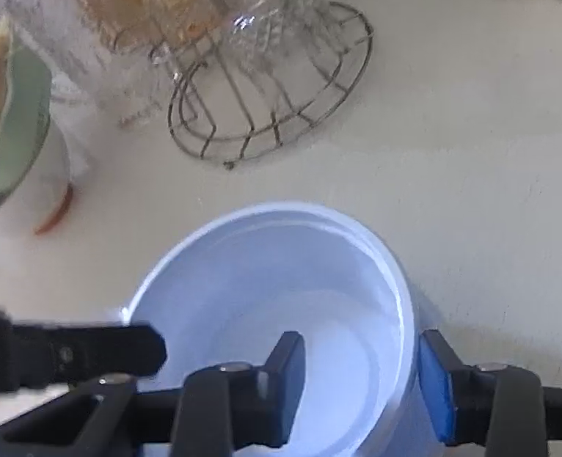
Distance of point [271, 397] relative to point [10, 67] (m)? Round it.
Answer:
0.33 meters
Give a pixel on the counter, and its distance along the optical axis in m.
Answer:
[532, 144], 0.27 meters
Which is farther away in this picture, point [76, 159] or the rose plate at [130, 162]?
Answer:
This photo doesn't show any rose plate.
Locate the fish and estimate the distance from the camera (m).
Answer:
I don't see any fish in this image.
